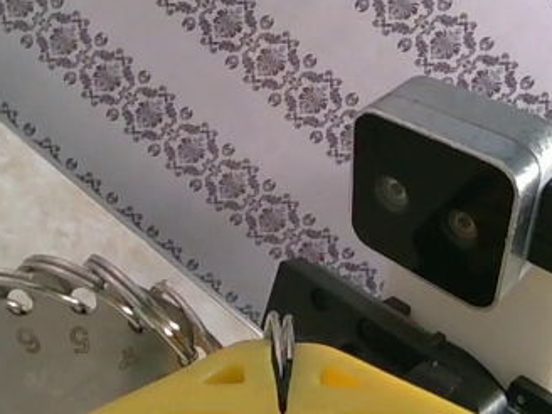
> Distance to the surface at x=132, y=88 exceeds distance to the surface at x=509, y=249 by how much?
22.0 inches.
> Would the surface at x=142, y=47 be farther from the viewpoint than the surface at x=547, y=263?
Yes.
> Camera-to-surface at x=382, y=120 range?
5.9 inches.
> Which is the more distant of the surface at x=280, y=386 and the surface at x=441, y=86?
The surface at x=441, y=86.
